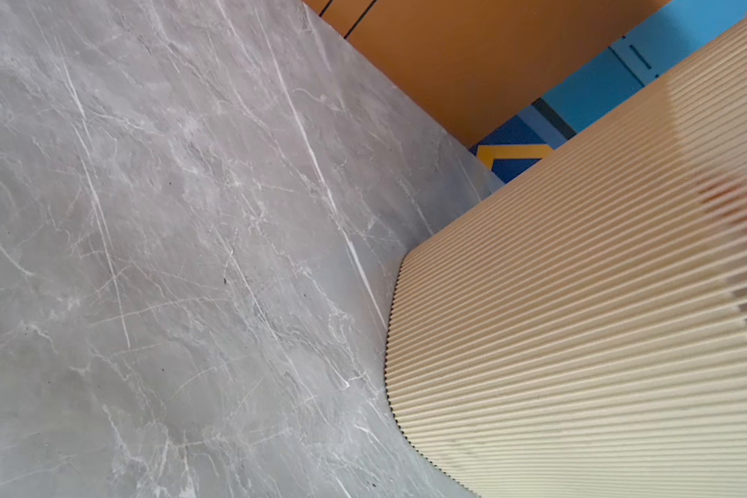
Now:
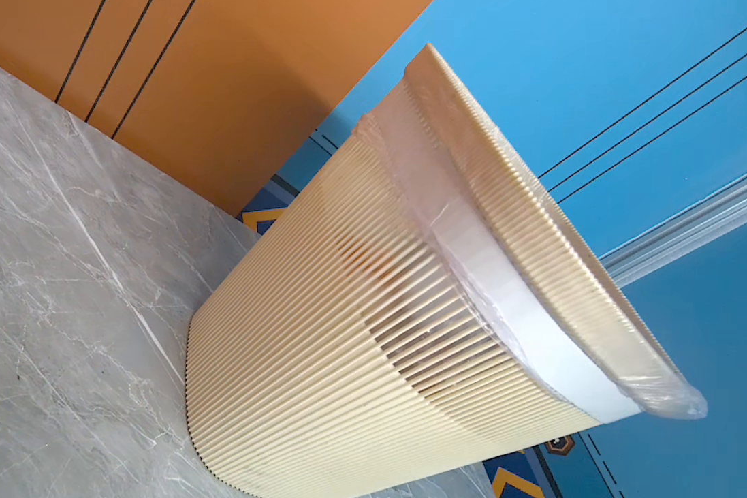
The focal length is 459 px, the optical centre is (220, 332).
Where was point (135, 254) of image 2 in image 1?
[353, 173]
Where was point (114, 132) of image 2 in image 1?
[349, 32]
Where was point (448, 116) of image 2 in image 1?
out of view
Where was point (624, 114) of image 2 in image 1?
out of view
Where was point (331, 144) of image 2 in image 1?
[641, 59]
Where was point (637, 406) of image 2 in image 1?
out of view
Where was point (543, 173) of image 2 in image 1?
out of view
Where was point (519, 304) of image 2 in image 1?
out of view
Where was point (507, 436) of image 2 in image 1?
out of view
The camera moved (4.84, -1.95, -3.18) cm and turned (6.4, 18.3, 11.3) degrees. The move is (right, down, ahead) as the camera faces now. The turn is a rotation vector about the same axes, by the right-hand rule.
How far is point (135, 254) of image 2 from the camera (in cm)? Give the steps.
Match in image 1: (353, 173)
Lens distortion: small, but non-square pixels can throw off triangulation
Depth ≈ 48.7 cm
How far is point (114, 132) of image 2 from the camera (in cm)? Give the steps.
Match in image 1: (349, 32)
Lens distortion: small, but non-square pixels can throw off triangulation
Depth ≈ 57.2 cm
